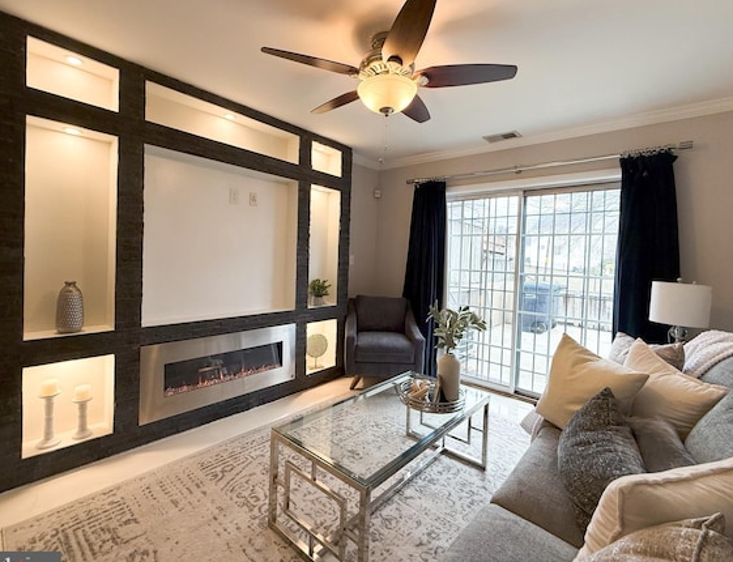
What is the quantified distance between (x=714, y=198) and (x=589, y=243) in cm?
89

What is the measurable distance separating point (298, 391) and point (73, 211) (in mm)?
2351

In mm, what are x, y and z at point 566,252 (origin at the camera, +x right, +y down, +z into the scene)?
(1969, -285, 3287)

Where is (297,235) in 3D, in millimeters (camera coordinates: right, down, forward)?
(-684, -462, 3411)

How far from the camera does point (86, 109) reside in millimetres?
2128

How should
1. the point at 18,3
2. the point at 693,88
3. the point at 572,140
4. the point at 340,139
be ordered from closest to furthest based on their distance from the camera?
the point at 18,3
the point at 693,88
the point at 572,140
the point at 340,139

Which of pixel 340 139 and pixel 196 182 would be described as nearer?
pixel 196 182

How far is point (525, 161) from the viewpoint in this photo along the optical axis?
3.32m

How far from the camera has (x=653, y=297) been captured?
2.31 meters

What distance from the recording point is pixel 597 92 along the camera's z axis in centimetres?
236

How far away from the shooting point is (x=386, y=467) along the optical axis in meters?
1.53

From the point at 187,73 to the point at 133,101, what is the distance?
0.41 meters

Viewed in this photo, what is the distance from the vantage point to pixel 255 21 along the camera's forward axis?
1798mm

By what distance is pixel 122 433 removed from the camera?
2401mm

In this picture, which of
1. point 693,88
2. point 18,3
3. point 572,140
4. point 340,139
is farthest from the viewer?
point 340,139

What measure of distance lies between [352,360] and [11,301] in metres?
2.46

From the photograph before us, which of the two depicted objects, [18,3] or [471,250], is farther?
[471,250]

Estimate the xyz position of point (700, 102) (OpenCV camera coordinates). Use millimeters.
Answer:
(2512, -1342, 2428)

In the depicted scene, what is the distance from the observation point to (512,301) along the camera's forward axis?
142 inches

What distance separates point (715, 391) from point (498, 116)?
2390 mm

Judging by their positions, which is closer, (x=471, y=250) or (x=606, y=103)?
(x=606, y=103)

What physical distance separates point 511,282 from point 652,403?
215 cm

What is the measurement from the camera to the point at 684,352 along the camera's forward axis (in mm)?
1907
